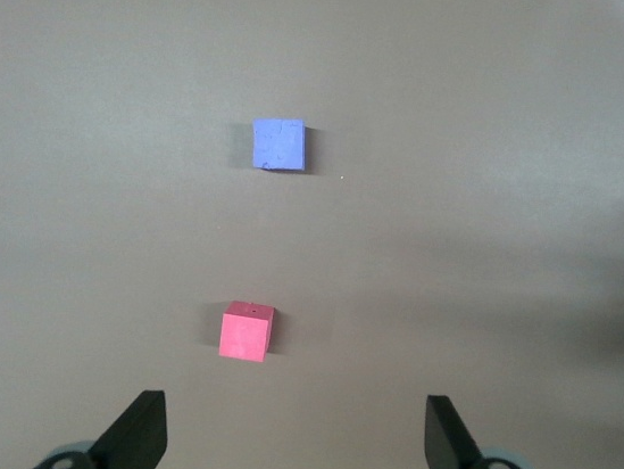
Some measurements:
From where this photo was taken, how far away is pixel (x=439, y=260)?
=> 612 millimetres
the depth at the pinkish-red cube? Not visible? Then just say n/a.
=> 577 millimetres
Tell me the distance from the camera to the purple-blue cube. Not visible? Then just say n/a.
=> 547 millimetres
